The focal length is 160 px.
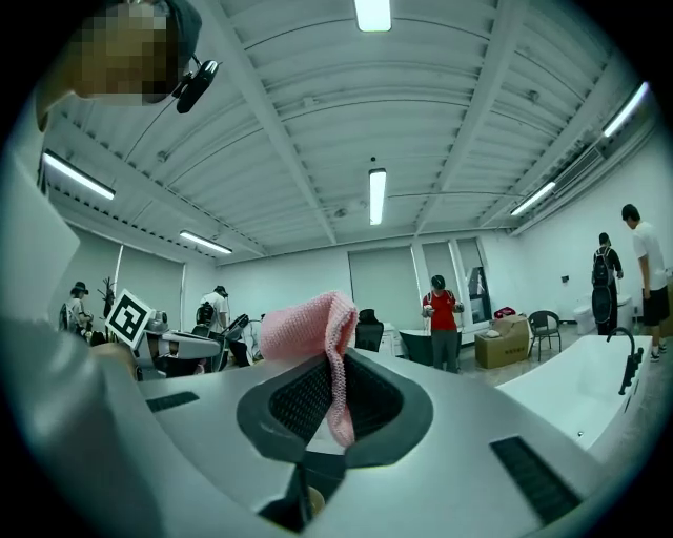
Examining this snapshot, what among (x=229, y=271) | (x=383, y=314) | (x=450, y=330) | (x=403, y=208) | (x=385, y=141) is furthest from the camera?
(x=229, y=271)

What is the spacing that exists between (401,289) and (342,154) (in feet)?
9.479

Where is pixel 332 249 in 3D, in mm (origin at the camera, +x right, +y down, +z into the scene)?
(-171, -491, 3847)

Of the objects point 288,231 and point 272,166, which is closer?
point 272,166

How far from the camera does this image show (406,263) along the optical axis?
3557 mm

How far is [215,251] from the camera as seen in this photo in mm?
3579

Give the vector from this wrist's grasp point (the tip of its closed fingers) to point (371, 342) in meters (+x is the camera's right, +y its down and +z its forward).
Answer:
(0.435, 0.921, 1.894)

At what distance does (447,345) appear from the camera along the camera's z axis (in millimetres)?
1885

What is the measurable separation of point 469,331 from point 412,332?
1.488 metres

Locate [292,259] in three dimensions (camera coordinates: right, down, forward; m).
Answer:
(-1.187, -0.268, 3.910)

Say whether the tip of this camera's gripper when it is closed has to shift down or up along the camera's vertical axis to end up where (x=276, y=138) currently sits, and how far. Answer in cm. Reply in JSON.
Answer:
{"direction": "up", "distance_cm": 124.7}

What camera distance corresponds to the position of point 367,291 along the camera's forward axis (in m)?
3.545

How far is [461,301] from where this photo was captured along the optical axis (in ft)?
10.193

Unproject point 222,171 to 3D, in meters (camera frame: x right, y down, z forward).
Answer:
(-1.425, -1.190, 1.484)

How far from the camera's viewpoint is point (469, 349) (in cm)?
253.8

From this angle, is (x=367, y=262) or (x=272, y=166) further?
(x=367, y=262)

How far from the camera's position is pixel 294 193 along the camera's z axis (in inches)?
84.57

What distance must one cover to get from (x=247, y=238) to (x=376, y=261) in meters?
2.990

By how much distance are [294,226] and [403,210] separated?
2.145 meters

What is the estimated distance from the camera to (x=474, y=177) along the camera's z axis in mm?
1804

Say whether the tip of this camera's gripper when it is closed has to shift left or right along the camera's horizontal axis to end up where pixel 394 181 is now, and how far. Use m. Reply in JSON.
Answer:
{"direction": "right", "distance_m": 0.800}

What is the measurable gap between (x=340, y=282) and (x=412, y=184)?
8.052 ft

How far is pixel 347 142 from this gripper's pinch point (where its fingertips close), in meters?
1.948

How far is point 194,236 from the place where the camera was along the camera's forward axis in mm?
2067

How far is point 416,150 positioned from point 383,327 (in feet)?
7.363

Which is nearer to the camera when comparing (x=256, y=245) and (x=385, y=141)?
(x=385, y=141)

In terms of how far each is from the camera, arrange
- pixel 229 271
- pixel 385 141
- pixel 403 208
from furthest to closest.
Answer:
1. pixel 229 271
2. pixel 403 208
3. pixel 385 141
